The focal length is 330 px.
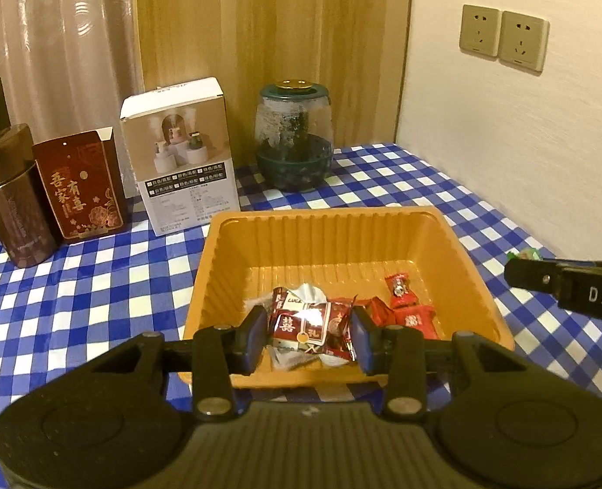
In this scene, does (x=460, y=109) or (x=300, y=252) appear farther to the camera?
(x=460, y=109)

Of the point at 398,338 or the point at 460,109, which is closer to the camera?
the point at 398,338

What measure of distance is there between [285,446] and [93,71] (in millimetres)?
1420

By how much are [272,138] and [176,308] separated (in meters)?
0.28

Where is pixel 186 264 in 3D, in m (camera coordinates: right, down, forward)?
(-0.148, 0.027, 0.401)

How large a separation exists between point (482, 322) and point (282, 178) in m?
0.36

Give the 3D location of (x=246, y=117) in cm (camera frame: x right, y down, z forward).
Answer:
(-9.7, -22.0, 53.2)

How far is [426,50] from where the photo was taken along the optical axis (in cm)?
52.4

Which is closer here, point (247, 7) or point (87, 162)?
point (87, 162)

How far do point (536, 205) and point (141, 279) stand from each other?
1.937 feet

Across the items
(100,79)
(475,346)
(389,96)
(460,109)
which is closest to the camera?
(475,346)

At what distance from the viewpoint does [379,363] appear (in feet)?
0.31

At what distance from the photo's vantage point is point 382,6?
1.600 feet

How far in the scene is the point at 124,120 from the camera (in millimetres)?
329

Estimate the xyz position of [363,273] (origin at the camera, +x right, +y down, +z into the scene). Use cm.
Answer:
(7.5, 3.5, 38.7)

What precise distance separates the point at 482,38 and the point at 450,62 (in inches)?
3.66

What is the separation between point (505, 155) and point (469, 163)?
8.5 centimetres

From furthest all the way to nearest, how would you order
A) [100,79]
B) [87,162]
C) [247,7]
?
1. [100,79]
2. [247,7]
3. [87,162]

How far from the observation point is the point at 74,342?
11.45 inches

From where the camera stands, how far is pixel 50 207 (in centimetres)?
38.5

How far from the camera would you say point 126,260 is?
15.70 inches

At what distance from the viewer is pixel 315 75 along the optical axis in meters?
0.54

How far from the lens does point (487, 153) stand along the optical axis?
1.588 feet
